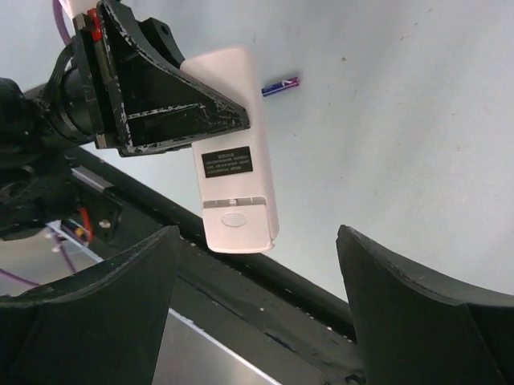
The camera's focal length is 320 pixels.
I'd like to know the width of the black label.
1.7 cm

depth from camera for the black label
21.1 cm

